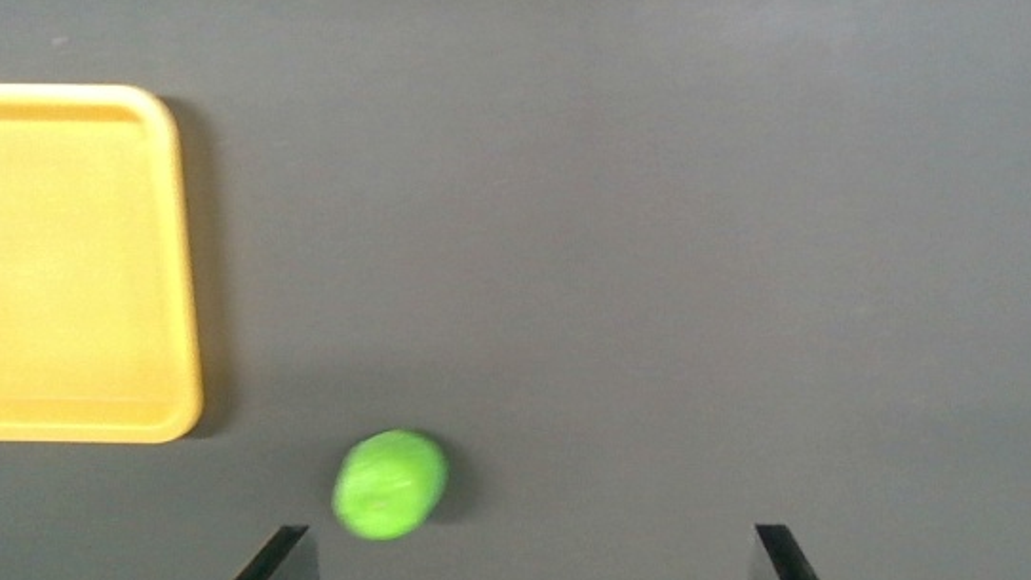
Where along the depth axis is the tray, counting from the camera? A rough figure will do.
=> 581 millimetres
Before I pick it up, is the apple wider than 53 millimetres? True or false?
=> true
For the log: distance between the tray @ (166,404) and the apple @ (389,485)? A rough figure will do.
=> 205 millimetres
